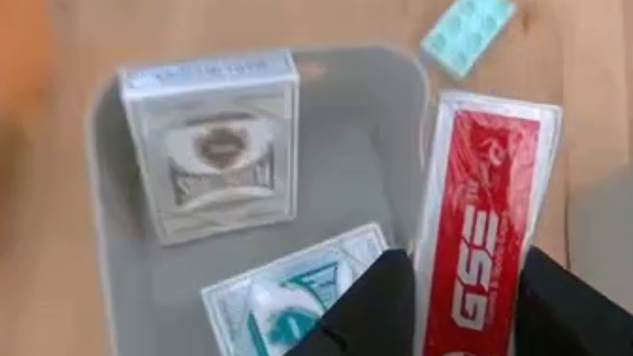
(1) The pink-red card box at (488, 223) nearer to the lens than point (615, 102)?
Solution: Yes.
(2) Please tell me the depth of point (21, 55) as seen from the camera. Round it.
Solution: Around 32 cm.
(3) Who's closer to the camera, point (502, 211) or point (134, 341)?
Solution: Point (502, 211).
